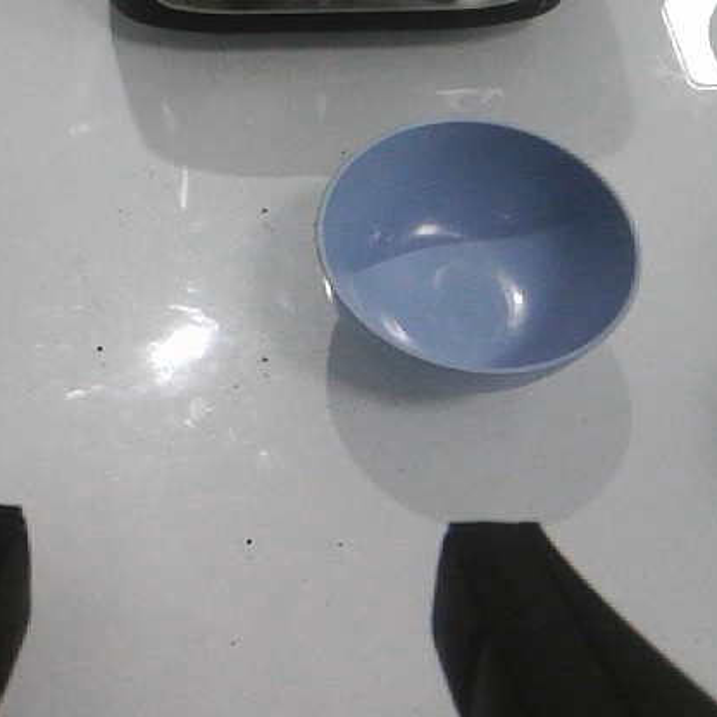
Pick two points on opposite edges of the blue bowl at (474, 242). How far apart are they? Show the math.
Physical span ~ 13.1 cm
Opposite edges: (319, 247), (635, 247)
Span in the image = 635 - 319 = 316 px
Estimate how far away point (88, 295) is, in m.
0.41
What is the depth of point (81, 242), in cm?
42.6
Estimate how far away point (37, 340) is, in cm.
39.8
